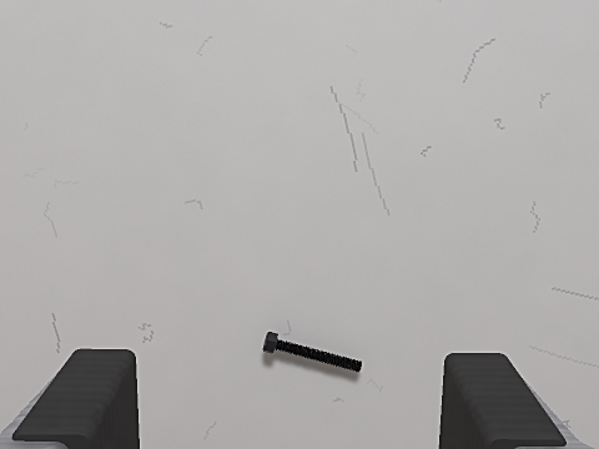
Compute the depth of the bolt located at 308,353 in camera coordinates. [cm]
17.5 cm

What's the distance from my viewpoint to point 377,151? [cm]
16.8 cm

Estimate depth: point 325,422. [cm]
18.3 cm

Say the depth of point 129,10. [cm]
16.0 cm

Guess how far point 376,366 is from the lens. [cm]
18.0 cm

Camera distance of point 332,53? [cm]
16.3 cm

what is distance of point 316,260 to the camera
[cm]
17.3 cm

